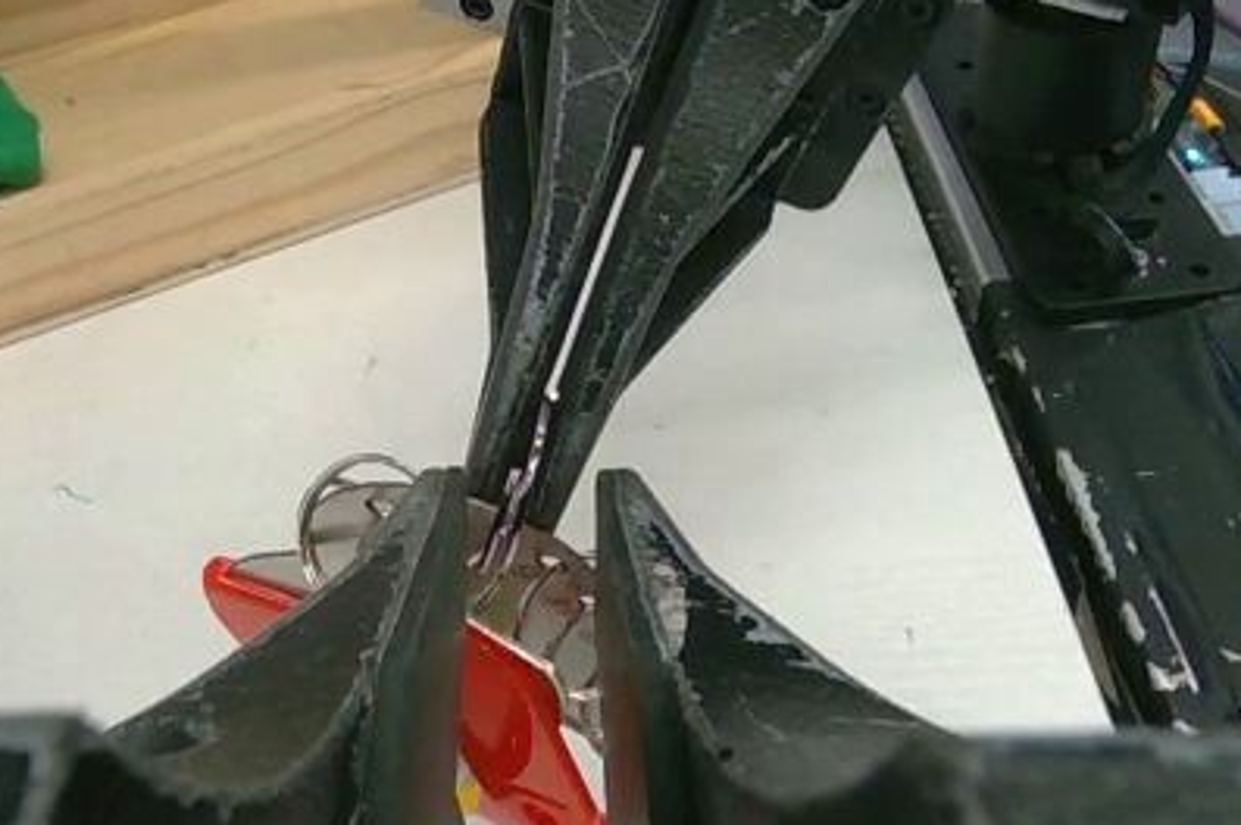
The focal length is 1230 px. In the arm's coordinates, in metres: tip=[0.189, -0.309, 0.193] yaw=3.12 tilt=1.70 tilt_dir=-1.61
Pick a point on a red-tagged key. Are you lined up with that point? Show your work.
Red-tagged key: at (536, 742)
Where the gripper would land if it went straight down: (530, 501)
Offset right in the picture ≈ -0.006 m
Offset up in the picture ≈ -0.013 m
Picture right, in the arm's axes = (cos(yaw), sin(yaw)) = (cos(3.12), sin(3.12)) = (-1.000, 0.022)
Picture up, in the arm's axes = (-sin(yaw), cos(yaw)) = (-0.022, -1.000)
Move = offset right × picture right + offset up × picture up = -0.006 × (-1.000, 0.022) + (-0.013) × (-0.022, -1.000) = (0.006, 0.013) m
Goal = tip + move = (0.189, -0.309) + (0.006, 0.013) = (0.195, -0.296) m
Length of the move = √(0.006² + 0.013²) = 0.014 m
Lined up (within 0.02 m)? 0.014 < 0.02, so yes
